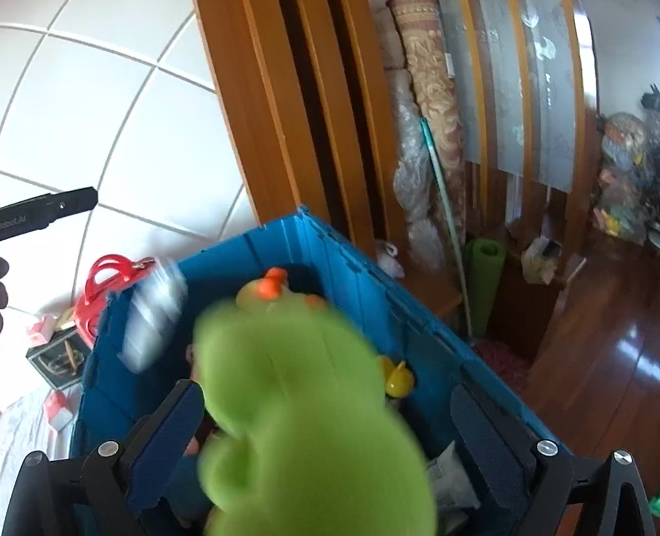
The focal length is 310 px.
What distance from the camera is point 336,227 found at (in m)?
0.998

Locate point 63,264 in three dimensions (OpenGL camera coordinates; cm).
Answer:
(-81.7, 3.1, -69.0)

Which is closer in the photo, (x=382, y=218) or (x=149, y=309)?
(x=149, y=309)

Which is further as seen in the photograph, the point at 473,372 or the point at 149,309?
the point at 149,309

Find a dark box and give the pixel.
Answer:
(58, 359)

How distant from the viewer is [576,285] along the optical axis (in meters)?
1.596

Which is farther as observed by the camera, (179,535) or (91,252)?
(91,252)

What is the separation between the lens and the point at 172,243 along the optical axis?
0.871 meters

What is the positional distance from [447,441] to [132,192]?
0.935m

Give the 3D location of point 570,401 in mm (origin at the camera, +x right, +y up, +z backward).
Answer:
(1142, -600, -1023)

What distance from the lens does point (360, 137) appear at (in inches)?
36.26

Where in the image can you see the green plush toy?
(314, 432)

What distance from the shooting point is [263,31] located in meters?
0.605

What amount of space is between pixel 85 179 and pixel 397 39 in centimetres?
106.8

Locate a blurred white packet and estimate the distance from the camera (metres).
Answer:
(154, 317), 0.522 metres

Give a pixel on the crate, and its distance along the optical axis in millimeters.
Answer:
(374, 292), 341 millimeters

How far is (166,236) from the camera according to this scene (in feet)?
2.794

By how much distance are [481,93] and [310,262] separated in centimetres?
98.8

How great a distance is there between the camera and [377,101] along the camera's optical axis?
849mm

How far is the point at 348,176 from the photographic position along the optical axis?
913mm

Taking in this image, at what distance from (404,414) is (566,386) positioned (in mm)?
1356
